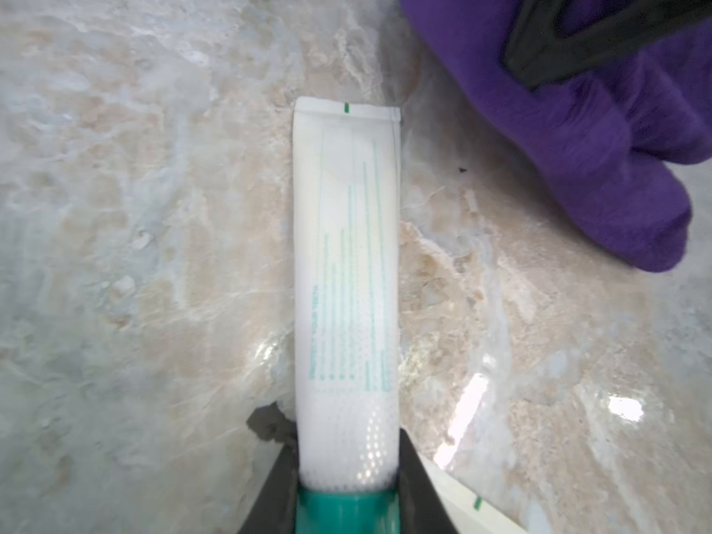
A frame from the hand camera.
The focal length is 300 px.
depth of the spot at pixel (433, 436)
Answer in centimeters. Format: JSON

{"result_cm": 10.6}

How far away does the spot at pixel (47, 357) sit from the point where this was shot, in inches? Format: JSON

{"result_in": 3.7}

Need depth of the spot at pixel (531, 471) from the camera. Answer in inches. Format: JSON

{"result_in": 4.3}

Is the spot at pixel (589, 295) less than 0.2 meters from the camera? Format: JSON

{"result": true}

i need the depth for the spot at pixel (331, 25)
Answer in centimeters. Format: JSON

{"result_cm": 15.2}

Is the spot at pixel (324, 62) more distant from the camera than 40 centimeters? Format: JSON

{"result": false}

